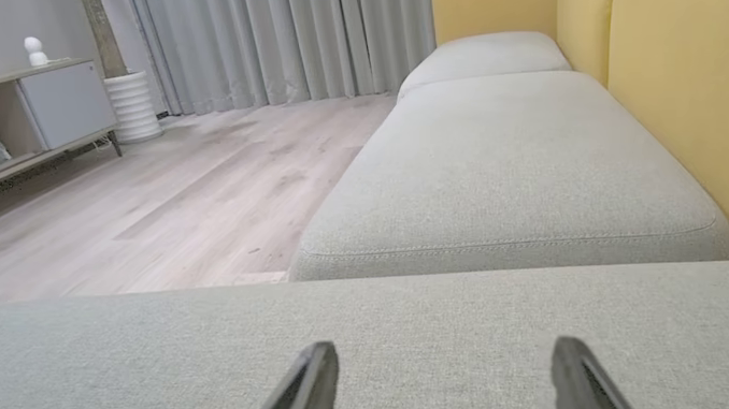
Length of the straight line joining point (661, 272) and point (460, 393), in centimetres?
23.9 centimetres
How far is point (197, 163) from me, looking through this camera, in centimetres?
268.0 centimetres
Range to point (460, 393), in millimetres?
301 millimetres
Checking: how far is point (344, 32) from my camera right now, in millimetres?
3729 millimetres
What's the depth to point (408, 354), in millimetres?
350 millimetres
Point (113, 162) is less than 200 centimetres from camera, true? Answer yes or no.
no
